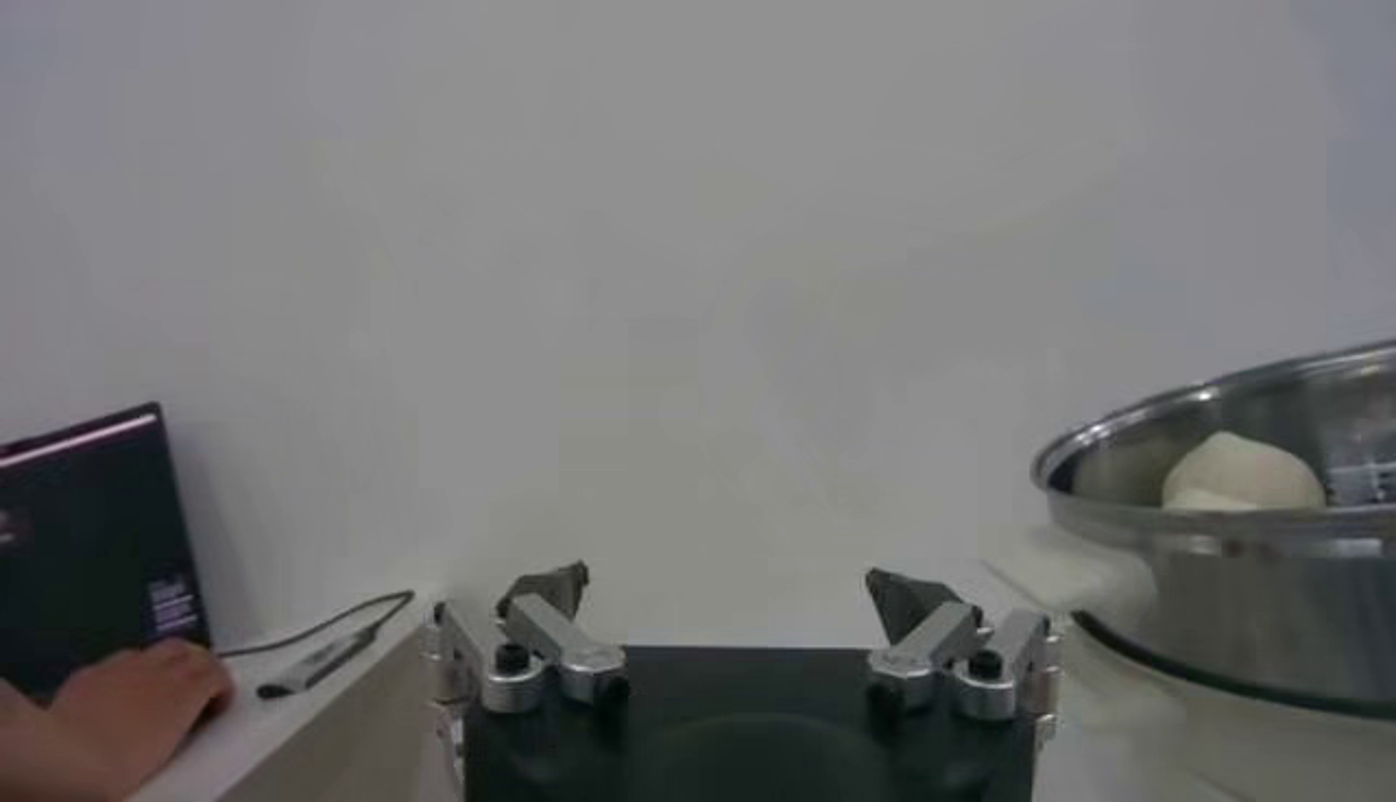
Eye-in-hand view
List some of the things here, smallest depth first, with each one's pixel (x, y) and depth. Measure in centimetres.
metal steamer pot: [1279, 606], 26.3 cm
black laptop: [97, 561], 71.3 cm

